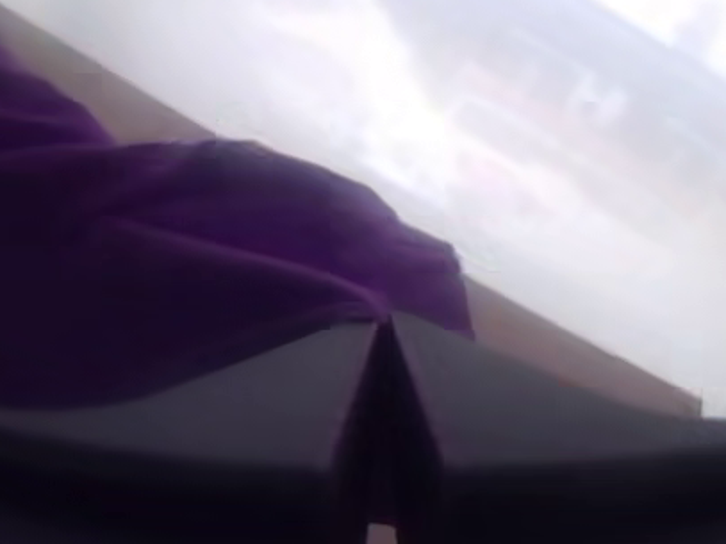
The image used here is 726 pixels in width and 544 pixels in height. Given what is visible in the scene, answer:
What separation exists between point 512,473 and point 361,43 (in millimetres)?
761

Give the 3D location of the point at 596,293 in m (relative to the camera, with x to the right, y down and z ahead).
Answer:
(0.333, 0.038, 0.837)

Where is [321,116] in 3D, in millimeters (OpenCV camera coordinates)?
(-59, -220, 854)

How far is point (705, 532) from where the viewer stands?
0.128 ft

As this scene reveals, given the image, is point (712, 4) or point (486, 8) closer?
point (712, 4)

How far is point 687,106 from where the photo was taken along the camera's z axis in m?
0.588

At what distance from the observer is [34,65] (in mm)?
625

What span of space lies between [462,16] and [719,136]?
32.8 centimetres

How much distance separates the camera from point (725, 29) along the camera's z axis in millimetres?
508

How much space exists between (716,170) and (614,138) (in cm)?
13.1

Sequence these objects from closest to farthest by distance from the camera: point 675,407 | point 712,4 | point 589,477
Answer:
1. point 589,477
2. point 712,4
3. point 675,407

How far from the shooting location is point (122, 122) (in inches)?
24.22

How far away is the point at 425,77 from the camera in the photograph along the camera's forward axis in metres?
0.731

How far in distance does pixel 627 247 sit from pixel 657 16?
12.70 inches

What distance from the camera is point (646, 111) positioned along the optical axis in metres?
0.619

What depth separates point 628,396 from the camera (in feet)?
1.916

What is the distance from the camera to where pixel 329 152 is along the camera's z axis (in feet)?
2.928

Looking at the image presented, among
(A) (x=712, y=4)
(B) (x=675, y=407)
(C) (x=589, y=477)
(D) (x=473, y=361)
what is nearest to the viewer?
(C) (x=589, y=477)

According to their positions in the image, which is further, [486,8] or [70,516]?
[486,8]

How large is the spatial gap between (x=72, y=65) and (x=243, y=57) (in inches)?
10.93

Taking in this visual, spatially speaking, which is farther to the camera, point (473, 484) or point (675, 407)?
point (675, 407)

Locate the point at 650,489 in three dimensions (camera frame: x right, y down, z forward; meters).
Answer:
(0.020, 0.017, 0.039)

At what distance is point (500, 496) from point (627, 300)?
86.3cm
